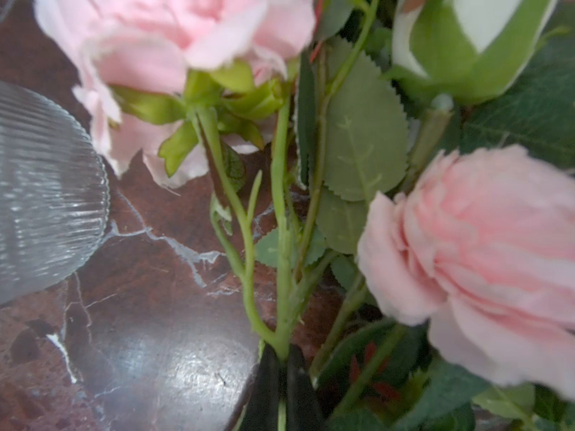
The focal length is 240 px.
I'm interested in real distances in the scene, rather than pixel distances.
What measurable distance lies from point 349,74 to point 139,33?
6.3cm

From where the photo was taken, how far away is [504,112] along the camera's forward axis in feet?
0.27

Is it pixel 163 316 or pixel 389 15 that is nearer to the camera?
pixel 389 15

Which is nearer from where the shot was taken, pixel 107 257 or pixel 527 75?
pixel 527 75

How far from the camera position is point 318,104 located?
85 millimetres

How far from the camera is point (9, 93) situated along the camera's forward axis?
10.4 centimetres

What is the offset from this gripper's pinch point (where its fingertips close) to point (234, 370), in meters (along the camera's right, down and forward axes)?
(-0.024, 0.026, 0.033)

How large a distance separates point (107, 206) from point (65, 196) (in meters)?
0.02

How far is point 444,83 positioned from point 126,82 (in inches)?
3.35

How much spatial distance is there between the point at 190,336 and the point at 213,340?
0.01 m

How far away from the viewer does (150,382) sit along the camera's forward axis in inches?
4.86

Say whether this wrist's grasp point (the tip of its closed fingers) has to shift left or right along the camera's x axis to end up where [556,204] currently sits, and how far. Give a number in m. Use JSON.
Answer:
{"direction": "right", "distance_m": 0.063}

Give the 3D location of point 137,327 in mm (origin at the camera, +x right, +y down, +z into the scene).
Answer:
(-77, 53, 120)

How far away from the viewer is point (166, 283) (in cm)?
12.0

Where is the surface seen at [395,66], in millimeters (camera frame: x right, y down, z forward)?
(34, -45, 80)

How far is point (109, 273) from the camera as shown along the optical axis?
0.12 m

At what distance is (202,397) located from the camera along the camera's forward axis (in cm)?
12.7

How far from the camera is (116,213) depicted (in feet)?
0.37

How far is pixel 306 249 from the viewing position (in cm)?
9.5

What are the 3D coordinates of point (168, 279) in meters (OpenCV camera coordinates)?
(-0.060, 0.030, 0.119)

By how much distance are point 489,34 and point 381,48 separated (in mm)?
29

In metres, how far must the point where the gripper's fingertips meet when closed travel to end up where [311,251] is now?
0.04

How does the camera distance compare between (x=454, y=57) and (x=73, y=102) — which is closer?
(x=454, y=57)

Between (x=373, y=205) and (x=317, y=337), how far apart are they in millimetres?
85

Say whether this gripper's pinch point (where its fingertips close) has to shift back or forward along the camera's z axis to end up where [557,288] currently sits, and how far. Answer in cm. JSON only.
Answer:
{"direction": "back", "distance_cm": 4.2}
